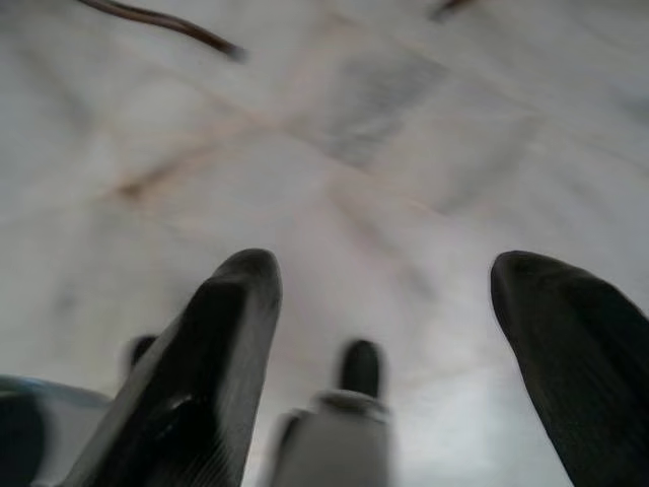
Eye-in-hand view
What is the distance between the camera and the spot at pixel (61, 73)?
about 0.806 meters
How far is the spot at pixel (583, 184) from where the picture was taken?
about 0.721 meters
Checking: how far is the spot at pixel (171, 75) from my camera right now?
about 0.787 meters
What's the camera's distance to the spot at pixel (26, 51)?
about 0.819 meters
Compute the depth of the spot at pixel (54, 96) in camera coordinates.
about 0.801 meters
